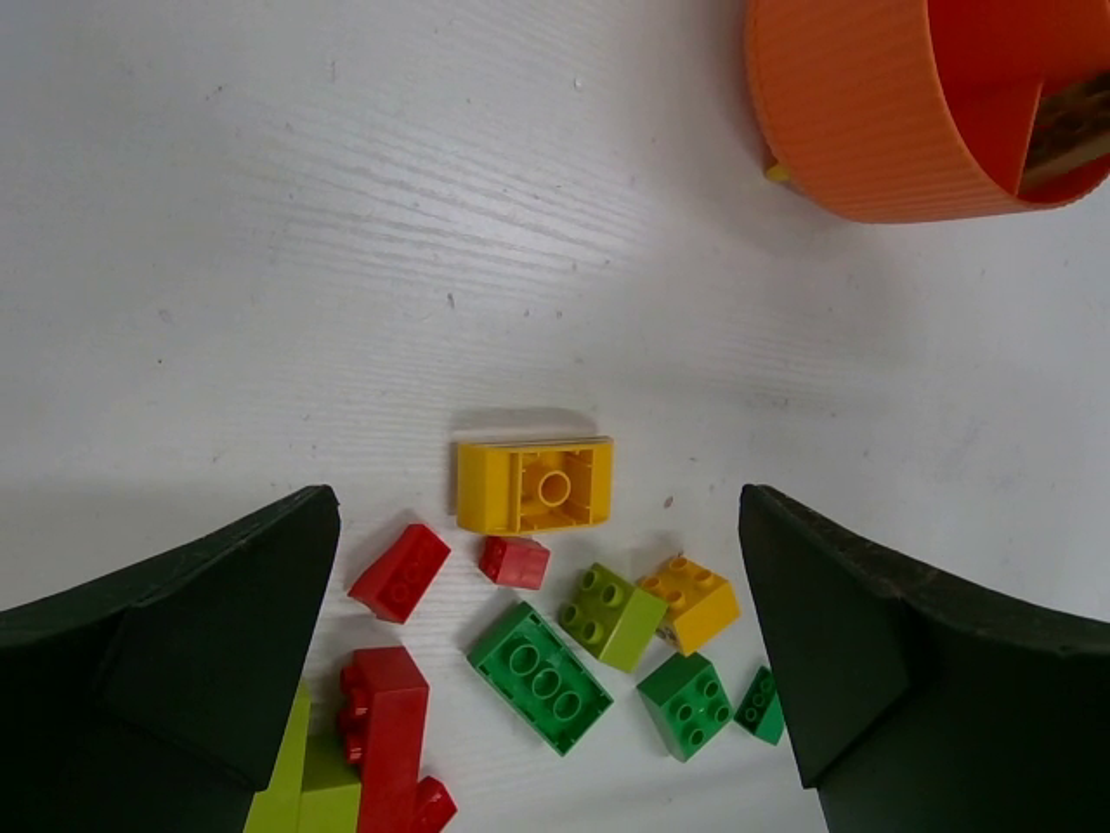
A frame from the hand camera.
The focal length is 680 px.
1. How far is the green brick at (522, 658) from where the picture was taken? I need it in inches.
10.6 inches
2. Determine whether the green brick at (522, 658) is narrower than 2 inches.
yep
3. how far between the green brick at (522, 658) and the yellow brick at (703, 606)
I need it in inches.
3.0 inches
